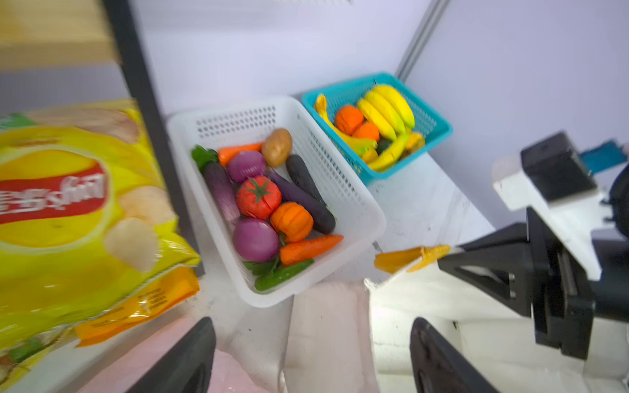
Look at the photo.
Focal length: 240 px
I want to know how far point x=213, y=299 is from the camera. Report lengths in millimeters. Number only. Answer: 378
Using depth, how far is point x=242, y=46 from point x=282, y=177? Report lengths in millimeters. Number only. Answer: 257
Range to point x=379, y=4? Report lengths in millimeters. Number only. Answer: 566
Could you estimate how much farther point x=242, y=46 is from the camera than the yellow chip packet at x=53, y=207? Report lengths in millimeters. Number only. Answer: 295
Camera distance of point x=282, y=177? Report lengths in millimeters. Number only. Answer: 492
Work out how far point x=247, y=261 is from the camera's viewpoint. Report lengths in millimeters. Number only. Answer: 389
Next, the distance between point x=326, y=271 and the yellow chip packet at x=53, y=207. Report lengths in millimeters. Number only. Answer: 284
